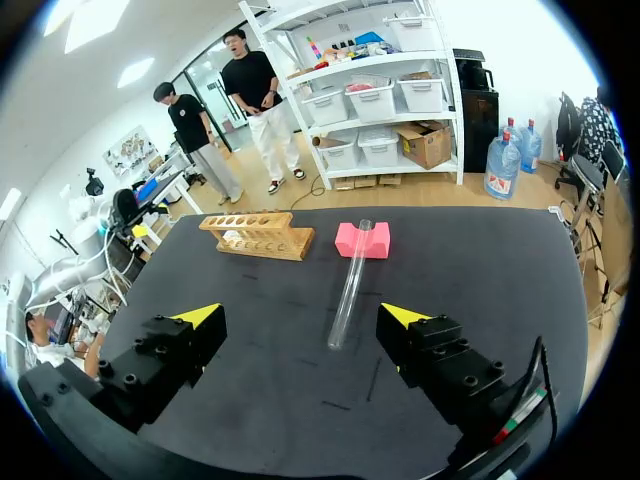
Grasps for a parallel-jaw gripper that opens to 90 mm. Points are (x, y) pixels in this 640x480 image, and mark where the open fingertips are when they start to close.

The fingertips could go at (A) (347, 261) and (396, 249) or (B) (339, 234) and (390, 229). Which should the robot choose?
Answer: A

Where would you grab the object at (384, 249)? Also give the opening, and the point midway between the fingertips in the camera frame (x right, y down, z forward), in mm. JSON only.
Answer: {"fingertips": [[337, 258], [393, 253]], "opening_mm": 90, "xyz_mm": [89, 35, 319]}

